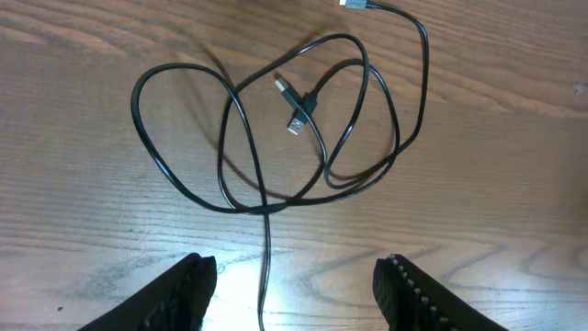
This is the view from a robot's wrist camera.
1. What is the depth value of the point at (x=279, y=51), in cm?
29.6 centimeters
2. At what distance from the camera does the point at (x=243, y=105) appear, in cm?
29.3 centimeters
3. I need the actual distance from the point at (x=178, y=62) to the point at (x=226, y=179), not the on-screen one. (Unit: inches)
4.7 inches
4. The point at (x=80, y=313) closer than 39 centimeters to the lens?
yes
